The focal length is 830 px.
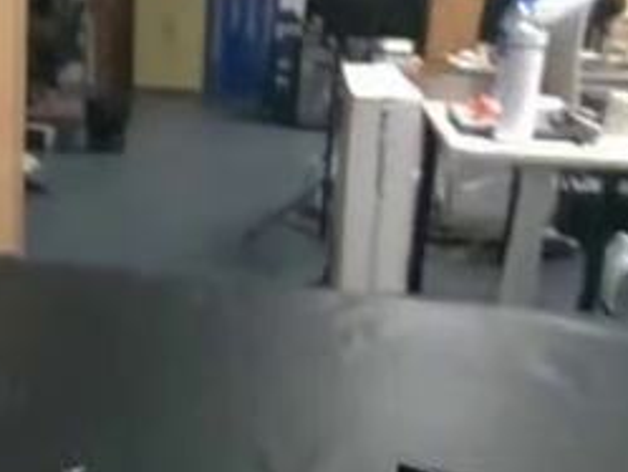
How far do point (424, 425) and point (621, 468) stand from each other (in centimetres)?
11.1

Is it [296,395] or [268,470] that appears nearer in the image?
[268,470]

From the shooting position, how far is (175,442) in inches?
18.34

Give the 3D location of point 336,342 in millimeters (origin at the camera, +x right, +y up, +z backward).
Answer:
(15, -80, -626)

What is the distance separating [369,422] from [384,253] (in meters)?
0.93

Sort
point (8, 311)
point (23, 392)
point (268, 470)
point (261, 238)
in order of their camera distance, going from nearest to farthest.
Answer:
point (268, 470) → point (23, 392) → point (8, 311) → point (261, 238)

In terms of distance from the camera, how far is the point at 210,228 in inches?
145.04

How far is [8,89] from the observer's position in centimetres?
266.1

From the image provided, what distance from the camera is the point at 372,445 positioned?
0.48 m

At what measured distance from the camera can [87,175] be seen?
14.868ft

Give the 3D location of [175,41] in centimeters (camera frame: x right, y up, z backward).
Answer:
(-133.0, 182.9, -785.1)

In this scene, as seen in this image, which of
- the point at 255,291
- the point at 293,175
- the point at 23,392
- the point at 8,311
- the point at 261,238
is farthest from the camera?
the point at 293,175

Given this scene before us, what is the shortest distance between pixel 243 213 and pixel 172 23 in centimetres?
436.2

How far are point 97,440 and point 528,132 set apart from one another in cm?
118.2

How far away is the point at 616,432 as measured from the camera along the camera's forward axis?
0.53m

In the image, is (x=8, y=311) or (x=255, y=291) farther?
(x=255, y=291)

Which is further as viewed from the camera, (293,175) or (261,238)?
(293,175)

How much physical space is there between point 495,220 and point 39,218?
2.04 meters

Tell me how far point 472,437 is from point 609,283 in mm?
2461

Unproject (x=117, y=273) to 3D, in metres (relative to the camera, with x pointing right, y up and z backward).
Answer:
(-0.176, -0.034, -0.723)

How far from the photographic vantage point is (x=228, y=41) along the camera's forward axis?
7.83 meters

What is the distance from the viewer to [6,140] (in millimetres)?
2705

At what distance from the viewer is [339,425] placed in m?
0.51
